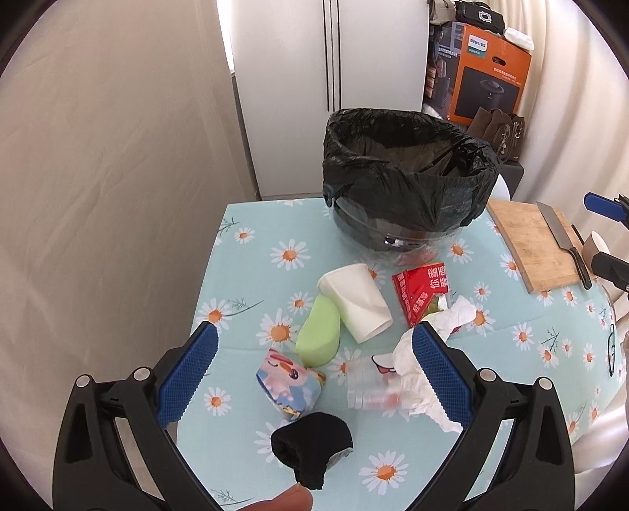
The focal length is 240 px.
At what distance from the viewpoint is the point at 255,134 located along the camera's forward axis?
4.048 feet

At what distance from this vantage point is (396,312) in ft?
1.08

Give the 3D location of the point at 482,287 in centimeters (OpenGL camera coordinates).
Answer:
(29.0, -5.4, -33.9)

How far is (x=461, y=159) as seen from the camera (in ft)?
1.05

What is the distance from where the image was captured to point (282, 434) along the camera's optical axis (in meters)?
0.19

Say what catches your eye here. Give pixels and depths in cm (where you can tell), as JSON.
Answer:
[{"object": "clear plastic cup", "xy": [370, 387]}, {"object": "red snack wrapper", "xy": [421, 289], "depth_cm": 32.5}, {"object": "black sock-like cloth", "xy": [311, 442], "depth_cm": 18.0}, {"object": "daisy-print tablecloth", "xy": [252, 260], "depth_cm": 40.2}, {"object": "white paper cup", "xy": [356, 303], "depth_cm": 28.3}, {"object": "knife", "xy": [560, 236]}]

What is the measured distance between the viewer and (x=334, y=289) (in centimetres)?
29.0

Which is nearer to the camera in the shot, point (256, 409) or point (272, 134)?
point (256, 409)

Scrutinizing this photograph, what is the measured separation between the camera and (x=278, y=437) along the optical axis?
18.3 centimetres

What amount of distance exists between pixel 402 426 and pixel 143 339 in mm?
542

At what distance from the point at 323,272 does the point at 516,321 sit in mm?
350

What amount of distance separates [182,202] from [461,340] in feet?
2.49

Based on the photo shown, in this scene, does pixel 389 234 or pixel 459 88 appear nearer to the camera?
pixel 389 234

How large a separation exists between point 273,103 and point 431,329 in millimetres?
1329

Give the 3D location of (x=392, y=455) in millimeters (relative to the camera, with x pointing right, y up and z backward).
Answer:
(95, -242, -207)

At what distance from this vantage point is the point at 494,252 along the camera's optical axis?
38.2cm

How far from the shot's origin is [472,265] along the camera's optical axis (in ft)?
1.21

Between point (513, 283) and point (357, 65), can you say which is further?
point (357, 65)
